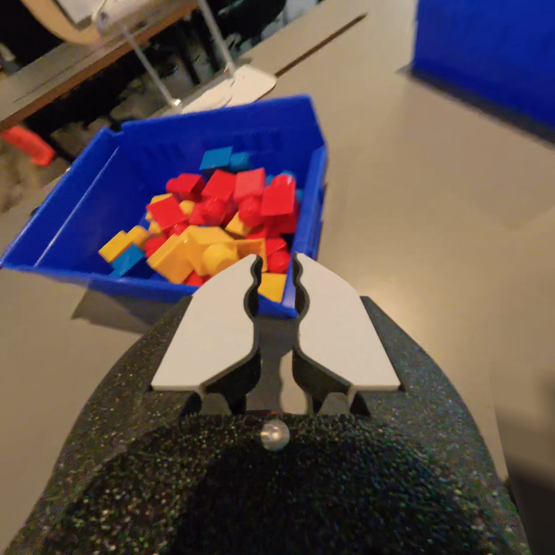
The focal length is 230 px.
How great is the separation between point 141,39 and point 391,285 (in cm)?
171.2

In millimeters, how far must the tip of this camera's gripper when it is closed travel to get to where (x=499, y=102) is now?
379

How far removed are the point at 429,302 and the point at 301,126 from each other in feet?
0.724

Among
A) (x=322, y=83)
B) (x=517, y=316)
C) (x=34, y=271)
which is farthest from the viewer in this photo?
(x=322, y=83)

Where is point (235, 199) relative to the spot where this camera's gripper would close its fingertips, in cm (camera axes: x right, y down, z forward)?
(-4.5, -7.3, 10.3)

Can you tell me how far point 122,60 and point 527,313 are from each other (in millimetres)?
1998

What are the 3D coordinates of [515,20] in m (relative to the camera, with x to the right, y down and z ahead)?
(0.241, -0.261, 0.236)

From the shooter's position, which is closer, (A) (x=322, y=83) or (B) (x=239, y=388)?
(B) (x=239, y=388)

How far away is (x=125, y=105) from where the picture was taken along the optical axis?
2.611 meters

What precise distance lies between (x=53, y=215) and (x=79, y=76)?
1427 mm

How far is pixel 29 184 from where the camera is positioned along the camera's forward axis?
93.03 inches

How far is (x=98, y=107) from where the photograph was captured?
5.204 feet

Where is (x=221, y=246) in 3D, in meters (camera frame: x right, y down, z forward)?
(-0.048, -0.026, 0.199)

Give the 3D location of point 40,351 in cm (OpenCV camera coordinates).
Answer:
(-30.7, 9.6, 30.1)

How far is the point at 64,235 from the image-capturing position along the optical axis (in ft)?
0.902

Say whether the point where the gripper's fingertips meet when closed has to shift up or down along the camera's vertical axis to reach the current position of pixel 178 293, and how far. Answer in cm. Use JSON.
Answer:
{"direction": "down", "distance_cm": 2.3}

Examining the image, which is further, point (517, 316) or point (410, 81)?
point (410, 81)

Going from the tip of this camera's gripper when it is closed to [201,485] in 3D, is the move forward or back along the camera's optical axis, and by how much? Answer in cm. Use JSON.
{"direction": "back", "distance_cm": 10.1}

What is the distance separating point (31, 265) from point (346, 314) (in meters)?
0.335

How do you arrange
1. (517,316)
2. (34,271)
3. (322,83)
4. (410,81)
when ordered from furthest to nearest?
(322,83), (410,81), (34,271), (517,316)

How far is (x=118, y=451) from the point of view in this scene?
50mm

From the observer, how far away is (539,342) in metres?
0.179

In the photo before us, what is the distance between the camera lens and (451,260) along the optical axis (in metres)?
0.223

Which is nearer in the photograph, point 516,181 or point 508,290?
point 508,290

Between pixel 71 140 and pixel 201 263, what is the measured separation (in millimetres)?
3543

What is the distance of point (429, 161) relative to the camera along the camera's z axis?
0.281 meters

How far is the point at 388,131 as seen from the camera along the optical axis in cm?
32.0
